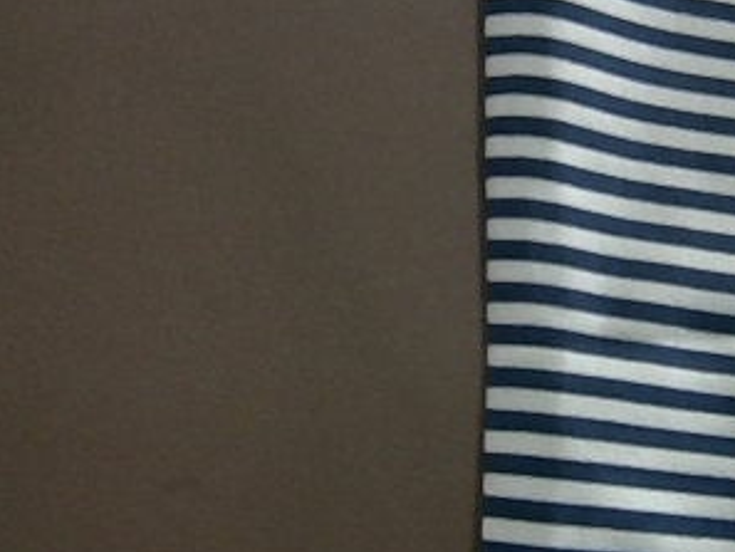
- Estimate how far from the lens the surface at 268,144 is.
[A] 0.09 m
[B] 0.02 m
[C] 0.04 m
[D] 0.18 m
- [D]
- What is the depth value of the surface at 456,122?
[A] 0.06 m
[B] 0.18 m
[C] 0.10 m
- [B]
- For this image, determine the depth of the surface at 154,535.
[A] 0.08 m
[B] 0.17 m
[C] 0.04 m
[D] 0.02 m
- [B]
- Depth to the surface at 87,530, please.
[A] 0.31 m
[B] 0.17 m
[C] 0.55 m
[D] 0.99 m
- [B]
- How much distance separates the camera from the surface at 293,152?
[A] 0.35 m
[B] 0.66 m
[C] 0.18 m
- [C]
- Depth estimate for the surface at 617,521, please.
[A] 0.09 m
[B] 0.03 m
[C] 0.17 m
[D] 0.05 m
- [C]
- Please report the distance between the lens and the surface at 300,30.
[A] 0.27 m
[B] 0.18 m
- [B]
